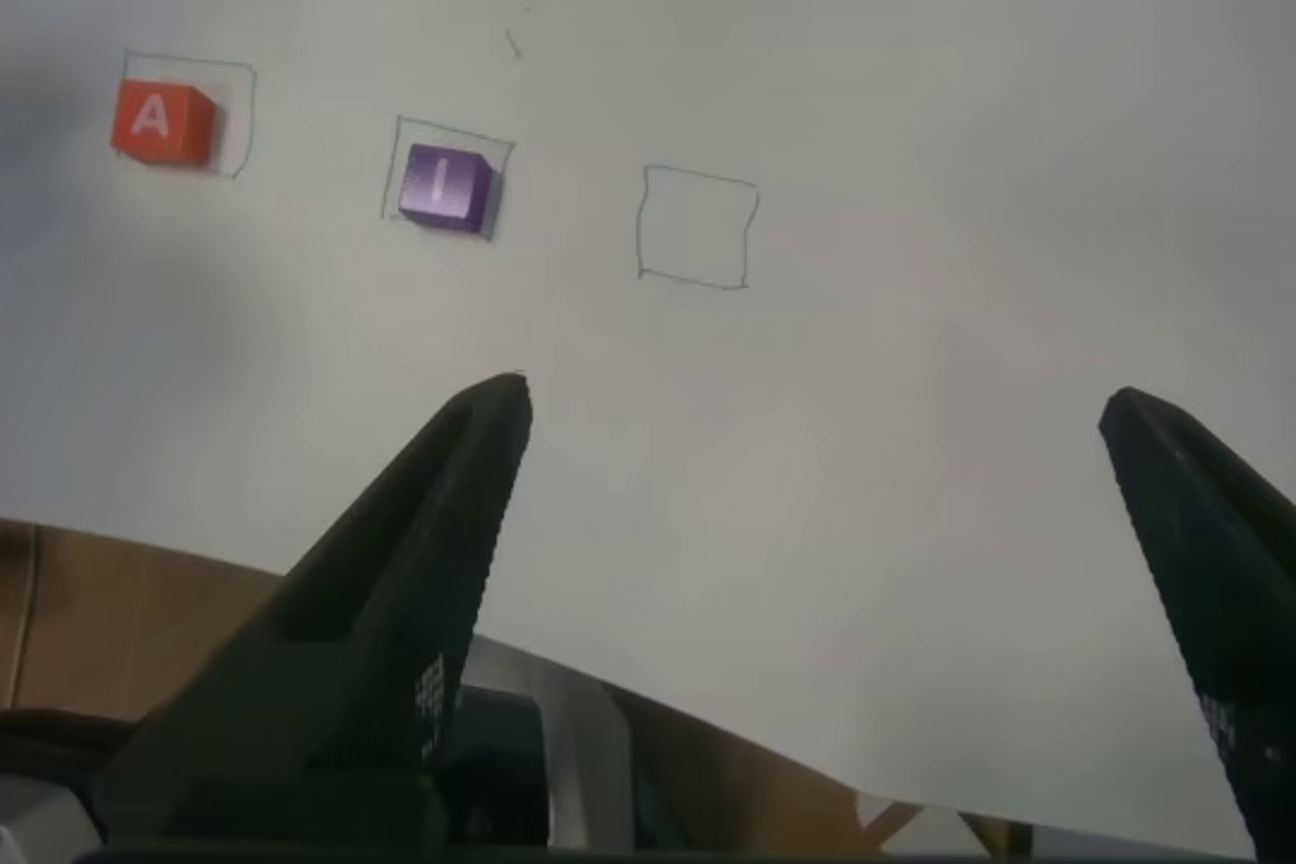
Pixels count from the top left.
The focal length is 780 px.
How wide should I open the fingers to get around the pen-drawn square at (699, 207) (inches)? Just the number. 1.8
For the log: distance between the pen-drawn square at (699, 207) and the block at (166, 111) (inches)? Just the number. 8.8
